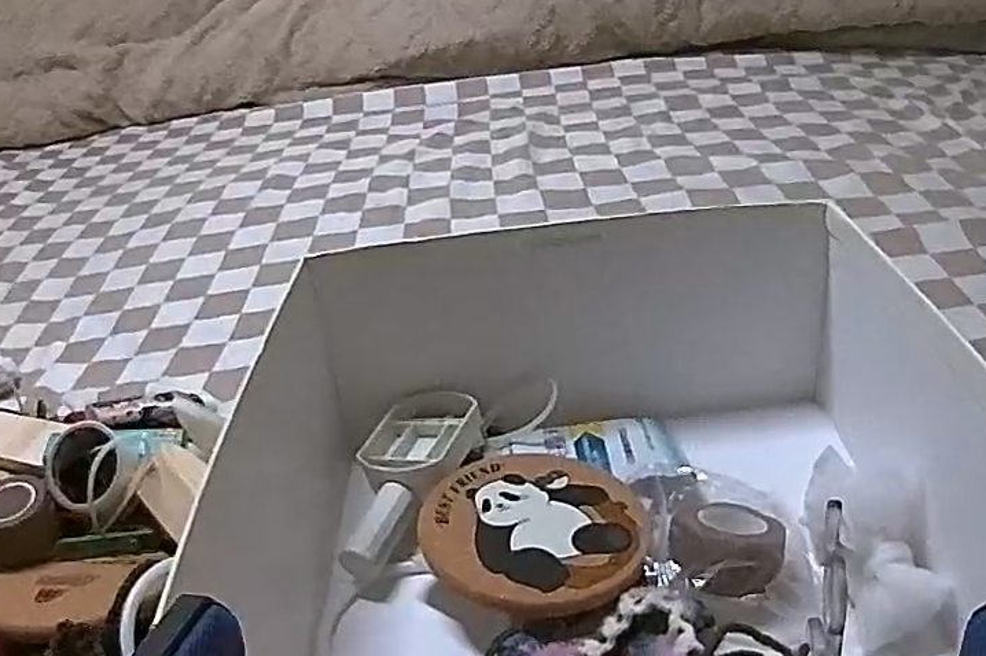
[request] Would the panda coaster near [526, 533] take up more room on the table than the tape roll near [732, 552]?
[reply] yes
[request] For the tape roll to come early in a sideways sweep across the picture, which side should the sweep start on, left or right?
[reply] right
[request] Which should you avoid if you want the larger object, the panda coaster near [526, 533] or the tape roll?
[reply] the tape roll
